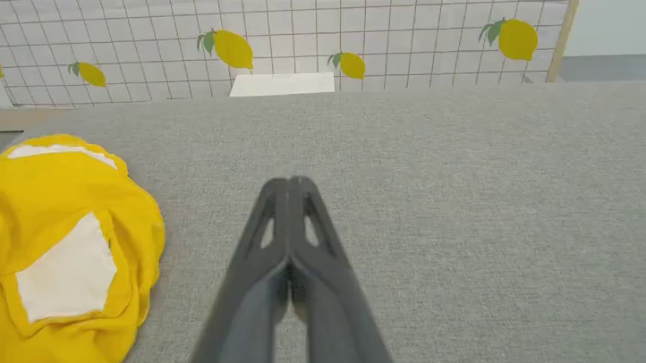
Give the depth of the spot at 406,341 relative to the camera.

Looks like 8.9 in.

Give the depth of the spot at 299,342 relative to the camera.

Looks like 8.9 in.

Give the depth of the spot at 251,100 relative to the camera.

Looks like 17.0 in.

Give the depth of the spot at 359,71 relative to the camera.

Looks like 37.6 in.

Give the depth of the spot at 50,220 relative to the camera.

Looks like 9.8 in.

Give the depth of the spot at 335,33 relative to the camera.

Looks like 35.3 in.

